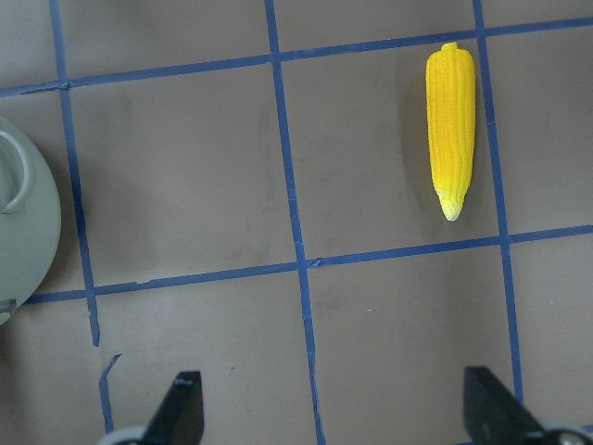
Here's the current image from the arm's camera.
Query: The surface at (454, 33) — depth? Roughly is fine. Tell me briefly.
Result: Depth: 19 inches.
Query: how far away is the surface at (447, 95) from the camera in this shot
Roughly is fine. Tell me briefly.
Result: 18 inches, roughly.
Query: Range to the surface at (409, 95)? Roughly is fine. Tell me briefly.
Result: It's about 19 inches away.
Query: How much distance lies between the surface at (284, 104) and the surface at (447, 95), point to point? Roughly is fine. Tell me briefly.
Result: Close to 7 inches.
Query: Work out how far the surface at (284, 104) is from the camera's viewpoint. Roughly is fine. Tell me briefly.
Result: 19 inches.
